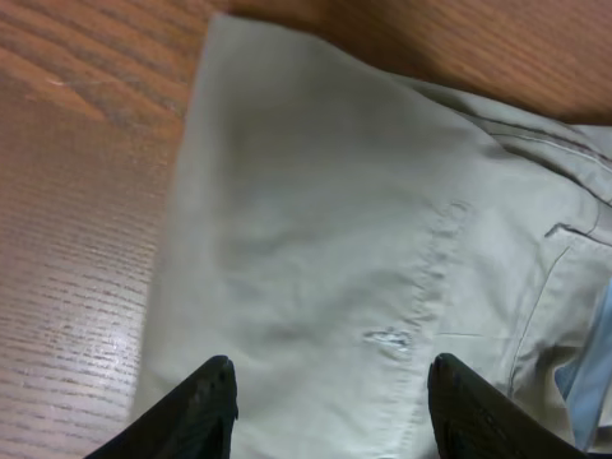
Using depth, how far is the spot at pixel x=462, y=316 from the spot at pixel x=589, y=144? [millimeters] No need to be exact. Straight line: 136 millimeters.
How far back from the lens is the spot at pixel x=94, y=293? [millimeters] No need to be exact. The camera is 211 millimeters from the spot at pixel x=94, y=293.
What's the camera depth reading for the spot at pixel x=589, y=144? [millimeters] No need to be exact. Around 249 millimeters.
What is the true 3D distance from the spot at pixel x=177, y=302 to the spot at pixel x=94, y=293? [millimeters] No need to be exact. My estimate is 39 millimeters.
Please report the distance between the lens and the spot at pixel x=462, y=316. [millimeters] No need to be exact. It's about 246 millimeters away.
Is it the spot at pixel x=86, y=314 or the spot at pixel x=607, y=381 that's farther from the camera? That would be the spot at pixel x=607, y=381.
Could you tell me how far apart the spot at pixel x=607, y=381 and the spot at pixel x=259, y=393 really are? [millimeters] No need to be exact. It comes to 229 millimeters.
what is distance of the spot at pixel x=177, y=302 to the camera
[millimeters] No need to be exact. Maybe 218 millimeters.
